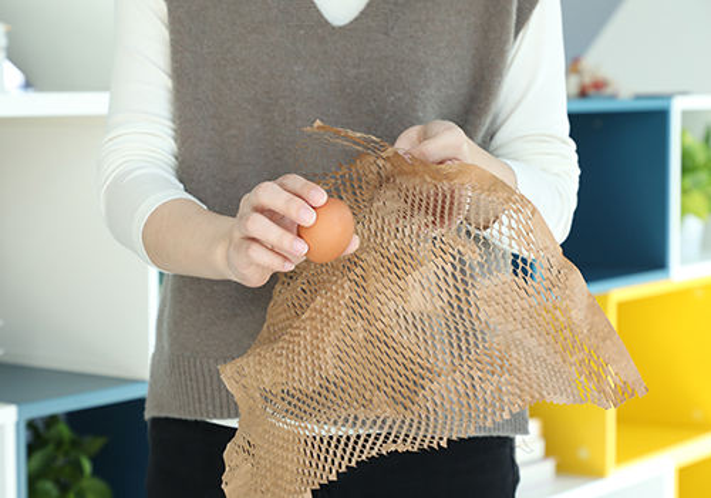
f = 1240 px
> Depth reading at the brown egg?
99 centimeters
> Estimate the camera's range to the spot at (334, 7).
125 centimeters
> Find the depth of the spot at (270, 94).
123 centimeters
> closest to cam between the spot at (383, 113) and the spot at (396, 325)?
the spot at (396, 325)
